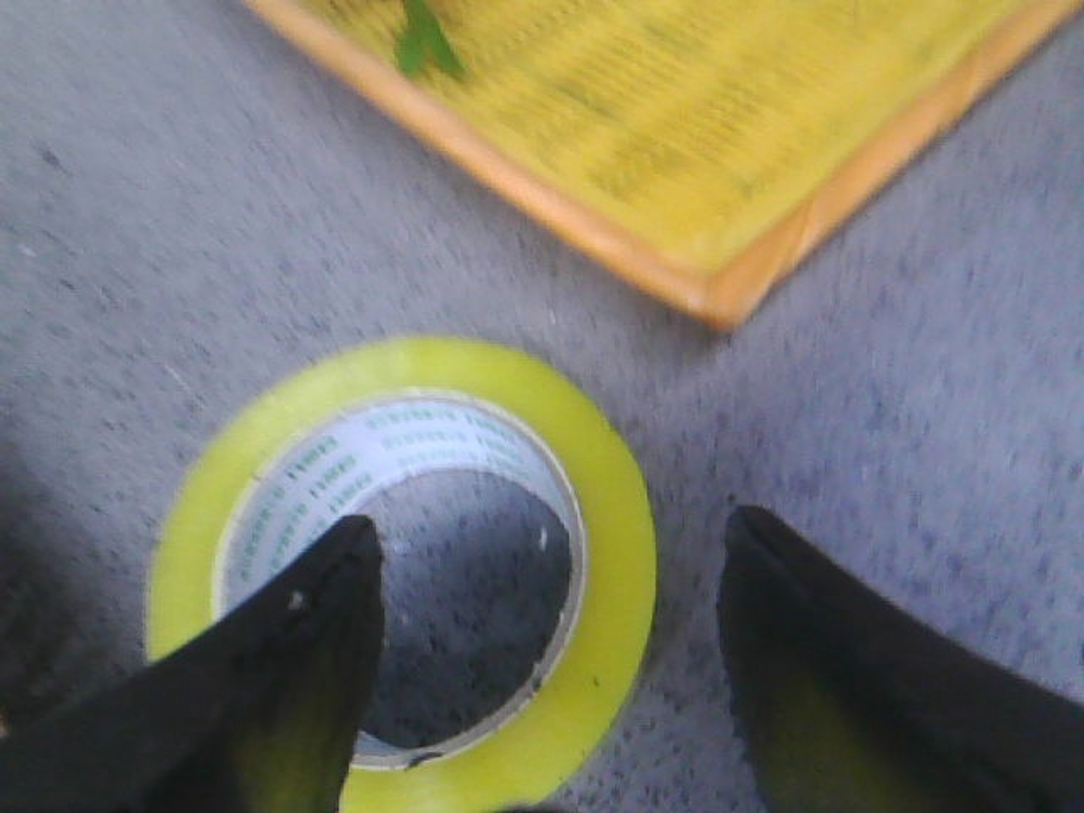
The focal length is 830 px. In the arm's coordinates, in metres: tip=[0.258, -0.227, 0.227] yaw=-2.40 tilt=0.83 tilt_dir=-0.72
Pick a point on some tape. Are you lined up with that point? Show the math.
Tape: at (385, 414)
Where the gripper would land if lowered straight down: (563, 667)
Gap right in the image ≈ -0.045 m
Gap up in the image ≈ 0.060 m
Image right, in the arm's axes = (cos(yaw), sin(yaw)) = (cos(-2.40), sin(-2.40)) = (-0.737, -0.675)
Image up, in the arm's axes = (-sin(yaw), cos(yaw)) = (0.675, -0.737)
Move = gap right × image right + gap up × image up = -0.045 × (-0.737, -0.675) + 0.060 × (0.675, -0.737) = (0.074, -0.014) m
Goal = tip + move = (0.258, -0.227) + (0.074, -0.014) = (0.332, -0.241) m
Length of the move = √(0.074² + (-0.014)²) = 0.075 m
Lined up (within 0.02 m)? 0.075 ≥ 0.02, so no
